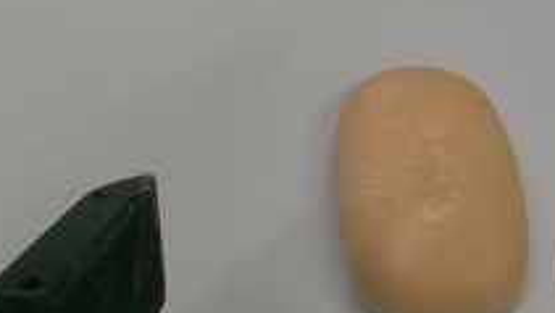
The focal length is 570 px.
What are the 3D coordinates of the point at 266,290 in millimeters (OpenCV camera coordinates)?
(-3, 42, 179)

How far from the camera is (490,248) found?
6.31 inches

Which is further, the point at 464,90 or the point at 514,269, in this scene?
the point at 464,90

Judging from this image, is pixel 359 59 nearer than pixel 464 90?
No

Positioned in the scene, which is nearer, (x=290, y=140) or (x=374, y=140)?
(x=374, y=140)

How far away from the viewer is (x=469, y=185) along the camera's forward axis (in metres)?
0.17

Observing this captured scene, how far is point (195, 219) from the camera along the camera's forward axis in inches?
7.61

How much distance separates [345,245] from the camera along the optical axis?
0.17 m

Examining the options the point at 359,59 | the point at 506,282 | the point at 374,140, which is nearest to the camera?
the point at 506,282

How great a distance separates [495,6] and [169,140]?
14.7cm

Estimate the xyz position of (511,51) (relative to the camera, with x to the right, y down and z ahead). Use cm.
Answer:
(9.4, -4.2, 22.6)

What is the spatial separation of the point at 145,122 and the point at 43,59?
5.6cm

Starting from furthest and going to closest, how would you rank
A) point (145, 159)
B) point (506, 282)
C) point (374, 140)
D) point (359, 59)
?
point (359, 59) > point (145, 159) > point (374, 140) > point (506, 282)

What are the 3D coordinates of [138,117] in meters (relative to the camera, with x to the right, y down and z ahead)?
(-0.052, -0.015, 0.218)

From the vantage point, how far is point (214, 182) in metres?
0.20

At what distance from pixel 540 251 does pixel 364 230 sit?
62 mm

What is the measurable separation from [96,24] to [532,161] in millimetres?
182

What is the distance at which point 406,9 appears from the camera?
9.50 inches

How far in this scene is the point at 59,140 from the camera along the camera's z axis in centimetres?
21.4

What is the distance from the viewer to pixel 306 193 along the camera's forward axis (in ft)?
0.64

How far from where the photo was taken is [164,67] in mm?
230

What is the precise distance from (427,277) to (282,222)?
54mm

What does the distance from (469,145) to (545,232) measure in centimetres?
4.1
